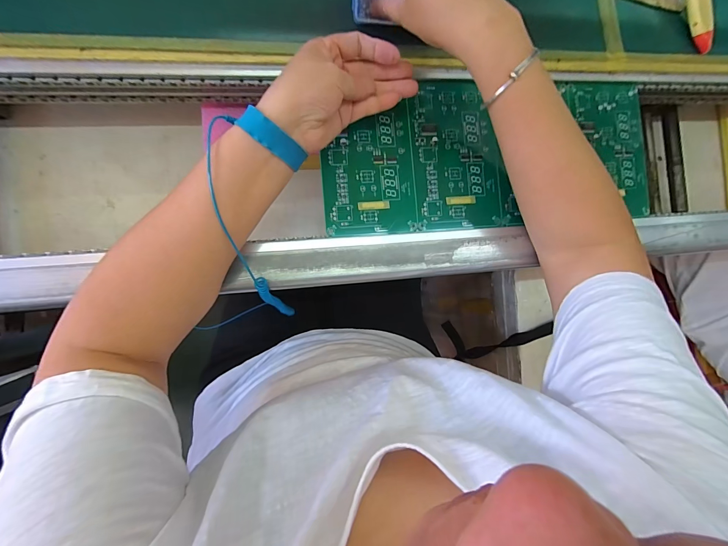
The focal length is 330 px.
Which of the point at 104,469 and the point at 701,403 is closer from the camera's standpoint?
the point at 104,469

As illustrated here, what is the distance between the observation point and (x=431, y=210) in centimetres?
37.7

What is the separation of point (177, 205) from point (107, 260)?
68 millimetres

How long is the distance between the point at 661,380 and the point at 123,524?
334 mm

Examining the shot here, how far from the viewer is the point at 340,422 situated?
279 mm

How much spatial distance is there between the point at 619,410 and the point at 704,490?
0.173 feet

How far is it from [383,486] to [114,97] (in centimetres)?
46.2

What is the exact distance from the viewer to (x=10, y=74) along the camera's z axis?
31.9cm

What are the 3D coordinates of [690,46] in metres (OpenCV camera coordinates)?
(0.436, -0.302, 0.444)

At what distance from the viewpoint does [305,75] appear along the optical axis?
0.264 metres

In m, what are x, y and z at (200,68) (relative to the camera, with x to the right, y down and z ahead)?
(-0.170, -0.213, 0.346)

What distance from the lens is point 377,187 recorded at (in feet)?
1.207

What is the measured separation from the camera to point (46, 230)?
407 mm

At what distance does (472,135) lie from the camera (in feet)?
1.283

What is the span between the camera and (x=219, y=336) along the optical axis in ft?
1.760

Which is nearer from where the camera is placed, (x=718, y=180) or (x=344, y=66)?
(x=344, y=66)

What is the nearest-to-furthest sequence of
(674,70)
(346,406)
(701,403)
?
(701,403) → (346,406) → (674,70)

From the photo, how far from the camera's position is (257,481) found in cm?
22.3

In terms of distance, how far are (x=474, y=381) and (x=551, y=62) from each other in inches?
15.31

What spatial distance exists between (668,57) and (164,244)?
0.631 meters

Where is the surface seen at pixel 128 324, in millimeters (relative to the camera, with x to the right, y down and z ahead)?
(-179, 39, 254)

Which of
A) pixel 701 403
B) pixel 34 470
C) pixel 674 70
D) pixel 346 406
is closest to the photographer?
pixel 34 470

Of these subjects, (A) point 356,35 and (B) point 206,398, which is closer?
(A) point 356,35
